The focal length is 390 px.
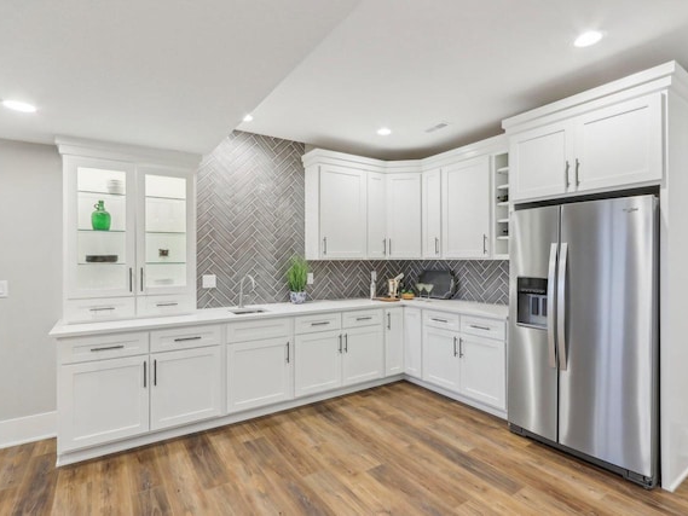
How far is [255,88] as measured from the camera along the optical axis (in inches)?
84.9

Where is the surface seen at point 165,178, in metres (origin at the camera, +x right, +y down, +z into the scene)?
(-1.54, -0.69, 3.37)

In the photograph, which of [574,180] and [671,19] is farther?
[574,180]

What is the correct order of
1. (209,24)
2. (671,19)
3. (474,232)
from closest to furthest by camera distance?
(209,24), (671,19), (474,232)

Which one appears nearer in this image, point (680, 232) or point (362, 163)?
point (680, 232)

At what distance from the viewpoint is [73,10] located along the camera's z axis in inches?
57.3

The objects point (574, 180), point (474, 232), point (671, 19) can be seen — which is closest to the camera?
point (671, 19)

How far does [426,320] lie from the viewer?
13.1 ft

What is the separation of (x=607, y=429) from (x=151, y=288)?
11.4 ft

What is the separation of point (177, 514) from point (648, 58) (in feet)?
13.0

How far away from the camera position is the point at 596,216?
2448 millimetres

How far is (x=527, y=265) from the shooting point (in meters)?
2.86

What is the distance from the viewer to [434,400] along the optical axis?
3759 millimetres

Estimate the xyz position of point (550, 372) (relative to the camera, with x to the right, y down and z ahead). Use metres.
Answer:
(1.46, 0.81, 2.70)

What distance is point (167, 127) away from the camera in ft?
9.05

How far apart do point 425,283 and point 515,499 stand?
2.73 metres

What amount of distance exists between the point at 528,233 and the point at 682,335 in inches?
43.2

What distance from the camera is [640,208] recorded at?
2.28m

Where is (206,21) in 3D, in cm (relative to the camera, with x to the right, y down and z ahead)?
(-54, -93, 153)

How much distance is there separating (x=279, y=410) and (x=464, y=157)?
3.04 m

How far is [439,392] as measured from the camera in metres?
3.91

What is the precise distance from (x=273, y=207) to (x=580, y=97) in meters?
2.88

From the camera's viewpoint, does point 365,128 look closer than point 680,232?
No
